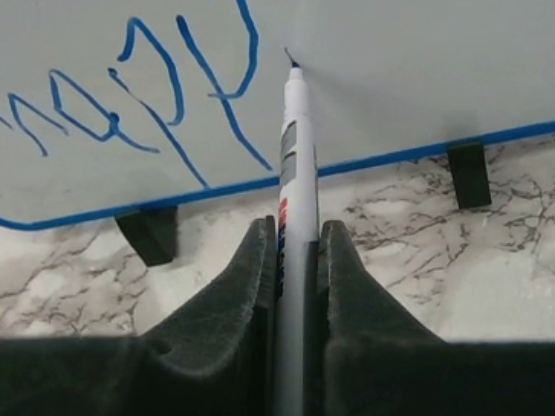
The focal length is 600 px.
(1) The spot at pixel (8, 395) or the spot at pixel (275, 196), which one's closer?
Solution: the spot at pixel (8, 395)
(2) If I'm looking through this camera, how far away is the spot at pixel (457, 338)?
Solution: about 9.0 inches
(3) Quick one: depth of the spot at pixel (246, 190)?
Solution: about 10.2 inches
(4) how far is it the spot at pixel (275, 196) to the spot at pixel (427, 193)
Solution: about 2.7 inches
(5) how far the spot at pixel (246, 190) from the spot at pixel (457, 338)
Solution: about 4.1 inches
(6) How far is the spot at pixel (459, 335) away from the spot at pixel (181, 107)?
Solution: about 5.4 inches
